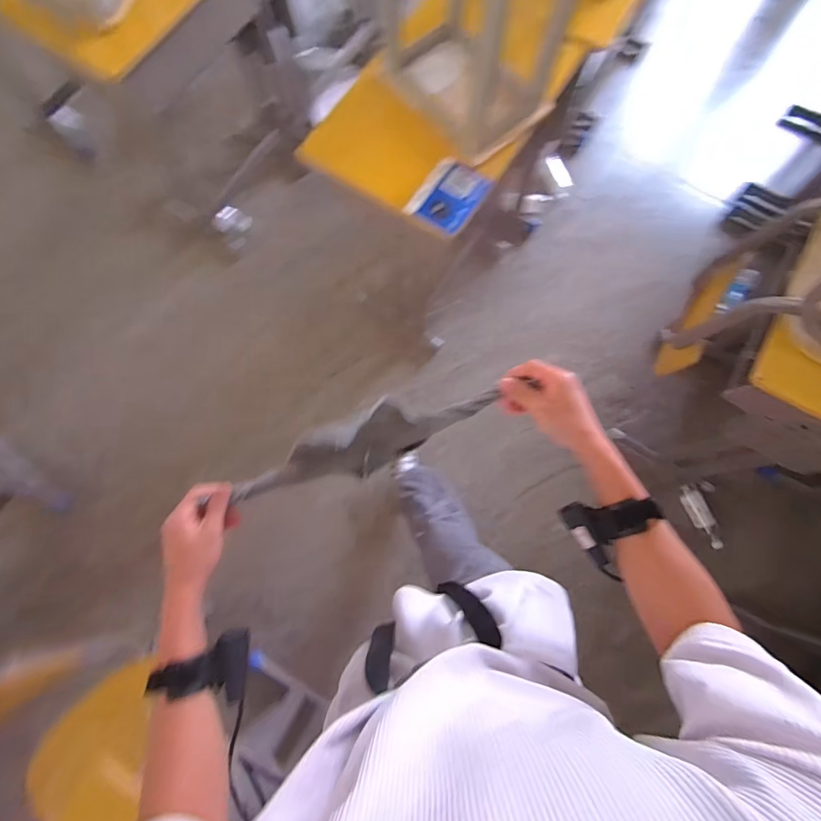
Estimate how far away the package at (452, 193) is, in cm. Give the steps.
Opposite edges: (471, 168), (427, 225)
True size ≈ 15.3 cm
Apparent size = √((471 - 427)² + (225 - 168)²) = 72 px
Focal length ≈ 440 px
Distance from the camera = focal length · true size / apparent size = 440 · 15.3 / 72 = 93.5 cm
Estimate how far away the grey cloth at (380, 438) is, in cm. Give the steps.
Opposite edges: (231, 502), (498, 388)
True size ≈ 36.1 cm
Apparent size = √((498 - 231)² + (502 - 388)²) = 290 px
Distance from the camera = focal length · true size / apparent size = 440 · 36.1 / 290 = 54.8 cm
